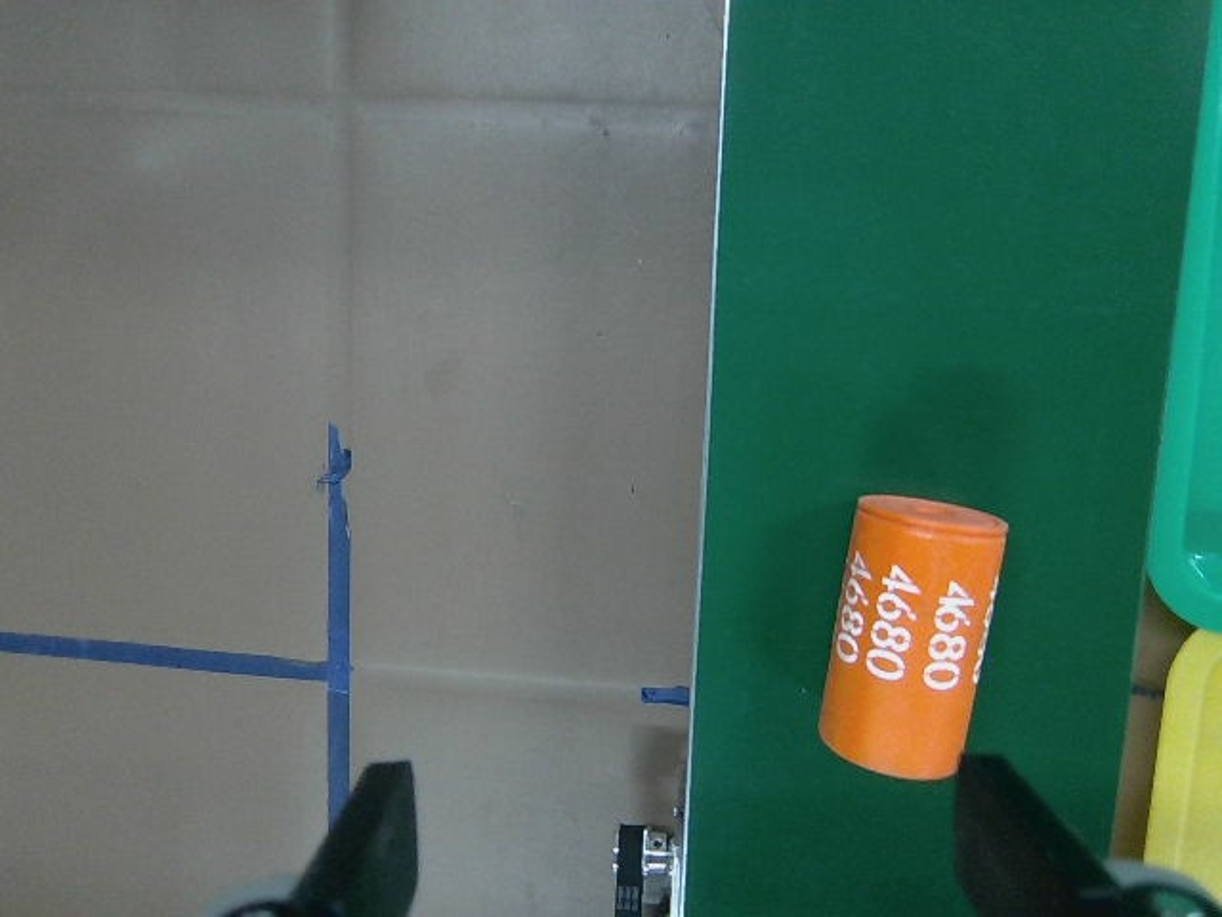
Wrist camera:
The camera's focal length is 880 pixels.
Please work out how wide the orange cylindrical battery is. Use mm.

about 45 mm

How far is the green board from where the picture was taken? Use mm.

about 286 mm

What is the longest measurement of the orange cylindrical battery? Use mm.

about 85 mm

